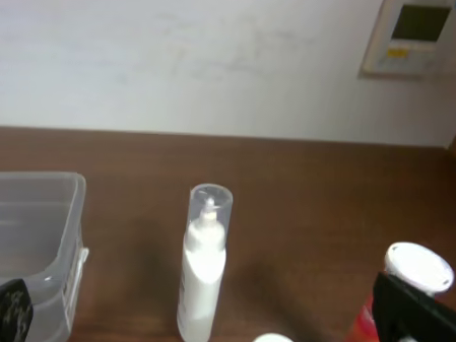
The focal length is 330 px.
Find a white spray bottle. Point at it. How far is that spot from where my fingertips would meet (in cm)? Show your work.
Where the fingertips would meet: pixel (187, 297), depth ≈ 9.5 cm
White spray bottle: pixel (203, 268), depth ≈ 22.9 cm
Ahead = object depth − fingertip depth = 22.9 − 9.5 = 13.4 cm
Right of the fingertips ≈ 1.1 cm
Down from the fingertips ≈ 2.9 cm
Distance = √(ahead² + right² + down²) = √(13.4² + 1.1² + 2.9²) = 13.8 cm
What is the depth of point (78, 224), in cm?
26.9
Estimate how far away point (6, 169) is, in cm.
49.0
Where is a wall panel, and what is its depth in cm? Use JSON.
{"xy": [419, 32], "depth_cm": 51.7}
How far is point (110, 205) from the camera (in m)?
0.44
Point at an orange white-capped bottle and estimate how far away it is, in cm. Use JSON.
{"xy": [419, 267], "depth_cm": 18.7}
